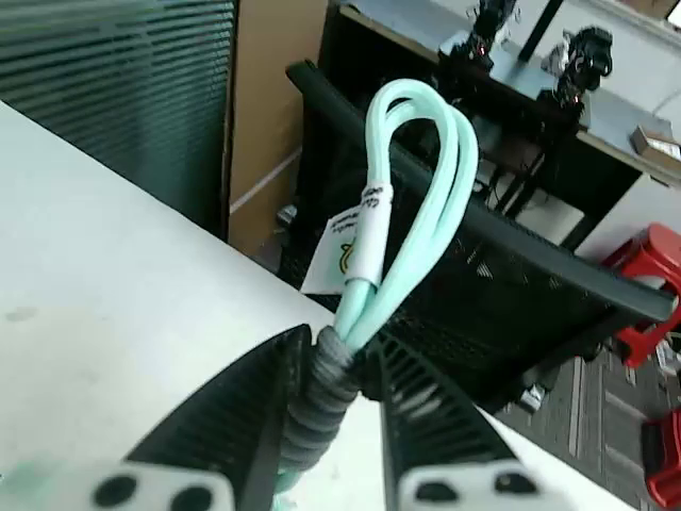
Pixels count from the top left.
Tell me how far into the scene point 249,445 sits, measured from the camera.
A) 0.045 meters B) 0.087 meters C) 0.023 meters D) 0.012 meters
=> B
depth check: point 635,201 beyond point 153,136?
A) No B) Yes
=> B
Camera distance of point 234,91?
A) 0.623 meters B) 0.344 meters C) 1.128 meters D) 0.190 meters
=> C
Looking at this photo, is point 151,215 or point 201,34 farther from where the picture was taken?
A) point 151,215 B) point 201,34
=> B
